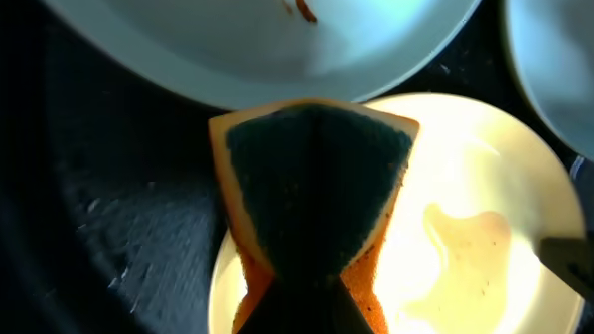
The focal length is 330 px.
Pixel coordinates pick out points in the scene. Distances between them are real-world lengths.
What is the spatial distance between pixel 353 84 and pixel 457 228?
0.298 feet

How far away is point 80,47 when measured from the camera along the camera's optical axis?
0.128 m

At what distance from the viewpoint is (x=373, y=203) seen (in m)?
0.079

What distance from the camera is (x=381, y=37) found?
14.2cm

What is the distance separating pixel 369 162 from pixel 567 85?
5.90 inches

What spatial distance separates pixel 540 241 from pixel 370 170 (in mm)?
147

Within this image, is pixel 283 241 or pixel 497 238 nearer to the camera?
pixel 283 241

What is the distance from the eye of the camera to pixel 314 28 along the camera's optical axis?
13.9 cm

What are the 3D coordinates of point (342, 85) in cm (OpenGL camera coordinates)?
(2.0, 3.5, -13.9)

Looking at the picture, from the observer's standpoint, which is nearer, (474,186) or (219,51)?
(219,51)

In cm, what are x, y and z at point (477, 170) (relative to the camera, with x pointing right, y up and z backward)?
(9.0, -0.2, -15.9)

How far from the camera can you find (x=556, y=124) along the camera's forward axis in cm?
15.5

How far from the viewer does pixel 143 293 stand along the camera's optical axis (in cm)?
14.6

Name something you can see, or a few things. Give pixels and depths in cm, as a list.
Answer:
- teal-and-orange sponge (313, 180): 7.7 cm

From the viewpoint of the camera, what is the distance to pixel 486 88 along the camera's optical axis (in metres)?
0.159

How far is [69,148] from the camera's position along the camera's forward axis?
0.131 metres

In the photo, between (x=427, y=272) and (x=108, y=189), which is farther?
(x=427, y=272)

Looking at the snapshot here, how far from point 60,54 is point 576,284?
0.817 feet
